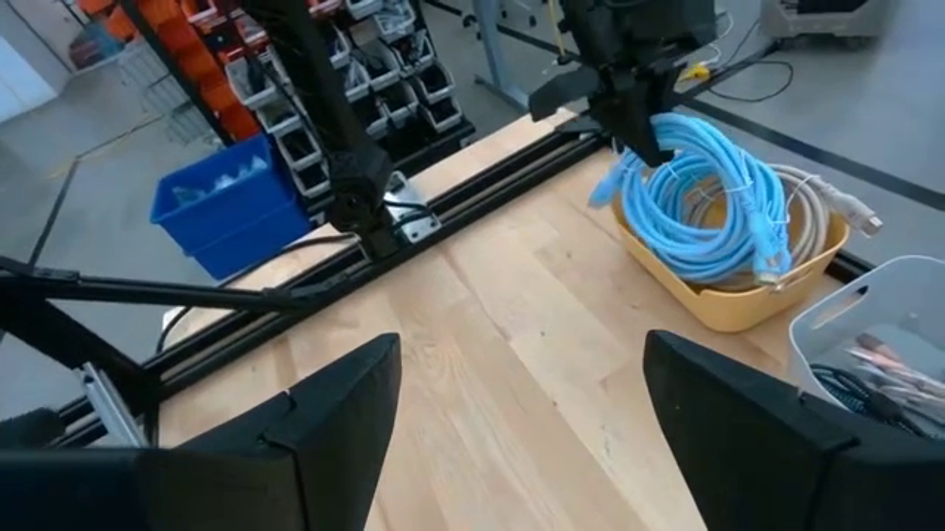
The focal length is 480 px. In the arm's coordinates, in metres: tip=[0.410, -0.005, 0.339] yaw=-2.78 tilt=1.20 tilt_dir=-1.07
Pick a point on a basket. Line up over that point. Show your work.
Basket: pixel (739, 301)
Going straight down, the gripper lands: below the image
Gap right in the image: about 0.133 m
Gap up in the image: about 0.215 m
Image right, in the arm's axes = (cos(yaw), sin(yaw)) = (cos(-2.78), sin(-2.78)) = (-0.935, -0.354)
Image up, in the arm's axes = (-sin(yaw), cos(yaw)) = (0.354, -0.935)
Move = gap right * image right + gap up * image up = 0.133 * (-0.935, -0.354) + 0.215 * (0.354, -0.935) = (-0.048, -0.248) m
Target = tip + move = (0.410, -0.005) + (-0.048, -0.248) = (0.362, -0.253) m
Distance to move = sqrt((-0.048)^2 + (-0.248)^2) = 0.253 m
Lined up before moving (within 0.02 m)? 0.253 >= 0.02, so no
